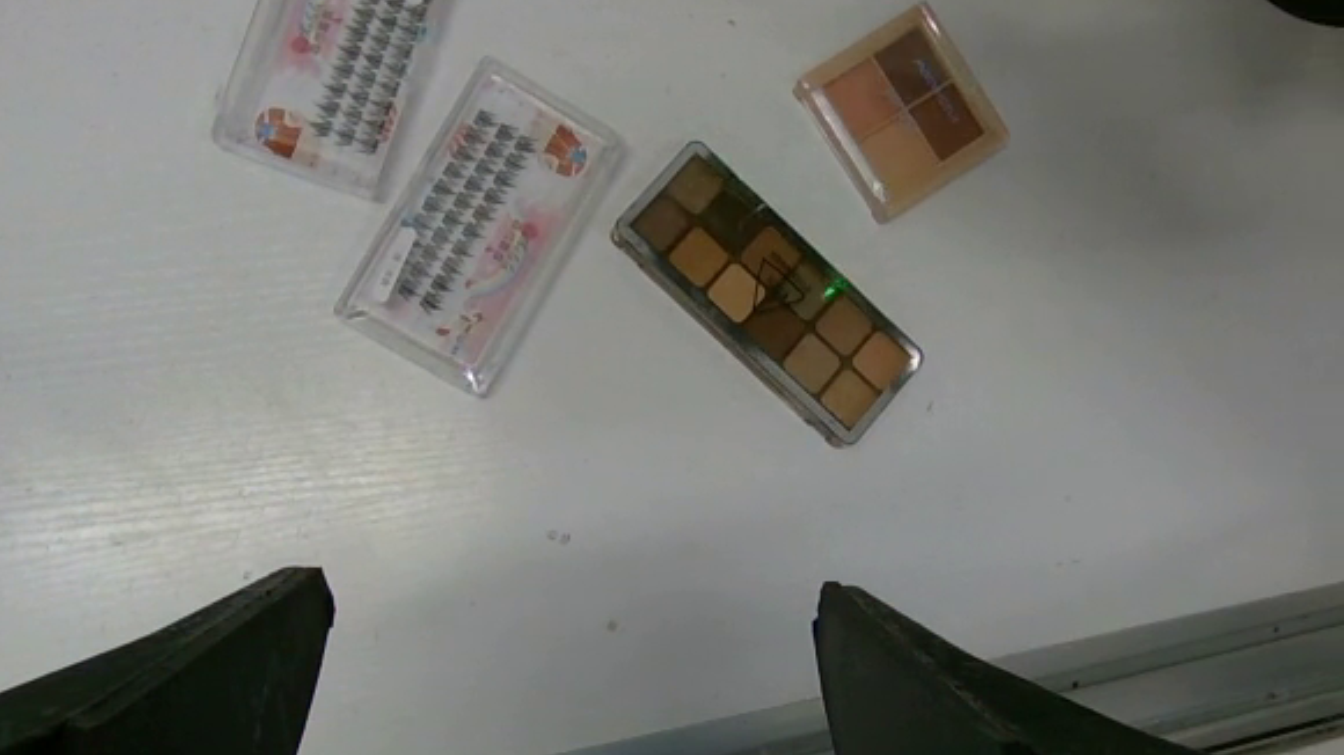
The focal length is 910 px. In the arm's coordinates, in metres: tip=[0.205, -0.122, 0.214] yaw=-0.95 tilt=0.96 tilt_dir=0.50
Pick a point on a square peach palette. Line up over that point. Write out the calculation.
Square peach palette: at (904, 114)
Spot straight below the gripper: (499, 573)
Gap right in the image ≈ 0.166 m
Gap up in the image ≈ 0.192 m
Image right, in the arm's axes = (cos(yaw), sin(yaw)) = (cos(-0.95), sin(-0.95)) = (0.582, -0.813)
Image up, in the arm's axes = (-sin(yaw), cos(yaw)) = (0.813, 0.582)
Move = gap right × image right + gap up × image up = 0.166 × (0.582, -0.813) + 0.192 × (0.813, 0.582) = (0.253, -0.023) m
Target = tip + move = (0.205, -0.122) + (0.253, -0.023) = (0.458, -0.145) m
Length of the move = √(0.253² + (-0.023)²) = 0.254 m
Lined up already (within 0.02 m)? 0.254 ≥ 0.02, so no
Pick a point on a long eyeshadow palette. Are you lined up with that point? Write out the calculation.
Long eyeshadow palette: at (703, 232)
Spot straight below the gripper: (499, 573)
Gap right in the image ≈ 0.079 m
Gap up in the image ≈ 0.136 m
Image right, in the arm's axes = (cos(yaw), sin(yaw)) = (cos(-0.95), sin(-0.95)) = (0.582, -0.813)
Image up, in the arm's axes = (-sin(yaw), cos(yaw)) = (0.813, 0.582)
Move = gap right × image right + gap up × image up = 0.079 × (0.582, -0.813) + 0.136 × (0.813, 0.582) = (0.157, 0.015) m
Target = tip + move = (0.205, -0.122) + (0.157, 0.015) = (0.362, -0.107) m
Length of the move = √(0.157² + 0.015²) = 0.158 m
Lined up (within 0.02 m)? 0.158 ≥ 0.02, so no
